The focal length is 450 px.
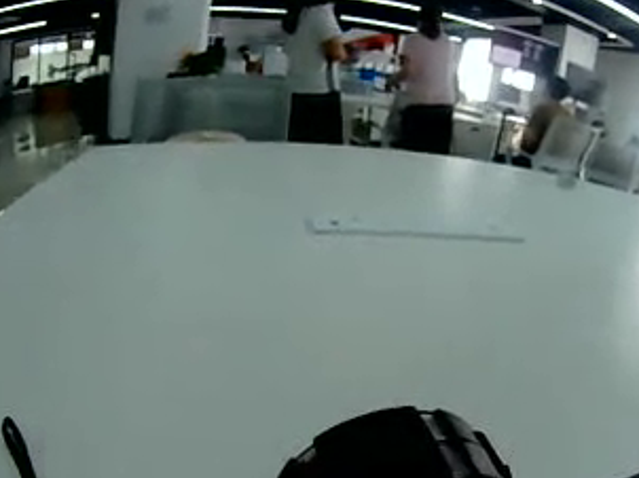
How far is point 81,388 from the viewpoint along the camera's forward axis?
25.0 cm

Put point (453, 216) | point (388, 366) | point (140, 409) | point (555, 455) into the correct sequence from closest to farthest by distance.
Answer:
point (555, 455), point (140, 409), point (388, 366), point (453, 216)

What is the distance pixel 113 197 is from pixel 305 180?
0.982ft

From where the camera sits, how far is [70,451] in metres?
0.20

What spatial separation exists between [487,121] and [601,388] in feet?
13.88

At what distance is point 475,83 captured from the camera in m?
5.15

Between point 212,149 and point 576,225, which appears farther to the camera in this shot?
point 212,149

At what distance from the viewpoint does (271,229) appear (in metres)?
0.51

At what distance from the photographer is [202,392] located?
0.26 metres

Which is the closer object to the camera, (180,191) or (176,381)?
(176,381)

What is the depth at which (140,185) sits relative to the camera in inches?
26.15

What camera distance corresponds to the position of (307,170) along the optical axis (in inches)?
30.78

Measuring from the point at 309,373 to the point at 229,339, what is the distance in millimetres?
67

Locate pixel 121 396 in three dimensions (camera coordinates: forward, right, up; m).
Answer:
(0.246, -0.126, -0.091)

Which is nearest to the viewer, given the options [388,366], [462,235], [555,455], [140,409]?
[555,455]

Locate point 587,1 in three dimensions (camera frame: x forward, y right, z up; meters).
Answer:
(4.042, 2.917, 2.964)

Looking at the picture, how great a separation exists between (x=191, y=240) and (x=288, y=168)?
0.35m

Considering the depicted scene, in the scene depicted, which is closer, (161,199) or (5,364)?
(5,364)

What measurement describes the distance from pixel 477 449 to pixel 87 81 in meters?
5.91

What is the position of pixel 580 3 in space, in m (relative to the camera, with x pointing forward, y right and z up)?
(4.136, 2.884, 2.967)

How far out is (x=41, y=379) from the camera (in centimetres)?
25.2

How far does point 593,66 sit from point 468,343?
21.160ft

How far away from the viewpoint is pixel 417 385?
0.27 metres
